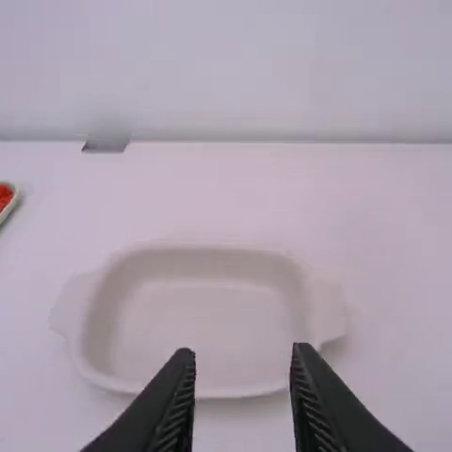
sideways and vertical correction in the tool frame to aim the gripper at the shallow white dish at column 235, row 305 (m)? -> left by 0.008 metres, down by 0.143 metres
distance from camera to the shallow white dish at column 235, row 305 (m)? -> 0.349 metres
